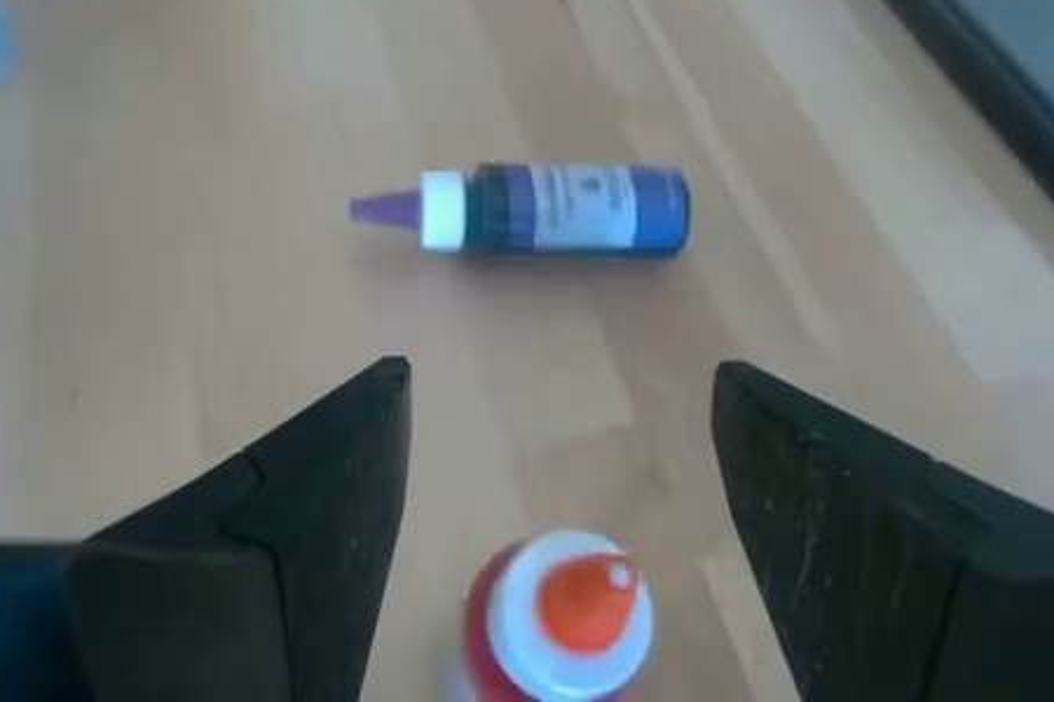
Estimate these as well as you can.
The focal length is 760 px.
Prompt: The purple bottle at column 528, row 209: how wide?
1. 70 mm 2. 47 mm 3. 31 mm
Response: 3.

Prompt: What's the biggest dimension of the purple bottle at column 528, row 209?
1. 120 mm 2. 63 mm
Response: 1.

